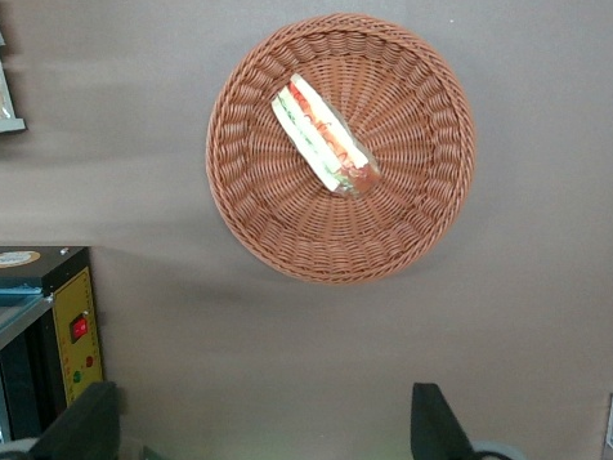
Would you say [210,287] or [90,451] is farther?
[210,287]

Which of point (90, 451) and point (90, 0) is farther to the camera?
point (90, 0)

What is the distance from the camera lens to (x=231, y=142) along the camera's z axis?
0.565 m

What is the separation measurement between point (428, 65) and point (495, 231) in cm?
23.0

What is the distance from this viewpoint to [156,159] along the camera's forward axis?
0.602 metres

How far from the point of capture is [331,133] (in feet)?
1.627

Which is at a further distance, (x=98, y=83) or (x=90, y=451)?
(x=98, y=83)

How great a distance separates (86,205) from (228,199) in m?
0.190

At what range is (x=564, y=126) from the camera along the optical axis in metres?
0.589

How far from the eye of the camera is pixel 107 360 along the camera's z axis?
672 mm

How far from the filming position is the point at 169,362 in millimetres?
673

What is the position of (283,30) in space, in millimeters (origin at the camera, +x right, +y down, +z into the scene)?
(-23, -205, 513)

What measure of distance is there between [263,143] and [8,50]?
310 millimetres

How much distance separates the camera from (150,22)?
562 mm

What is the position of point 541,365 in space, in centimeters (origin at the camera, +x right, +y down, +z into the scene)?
(31.7, 18.2, 67.0)

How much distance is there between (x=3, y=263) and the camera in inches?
21.93

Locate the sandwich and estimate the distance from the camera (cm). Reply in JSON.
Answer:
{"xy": [323, 134], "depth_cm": 49.9}

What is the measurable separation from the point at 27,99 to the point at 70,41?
8.6 cm
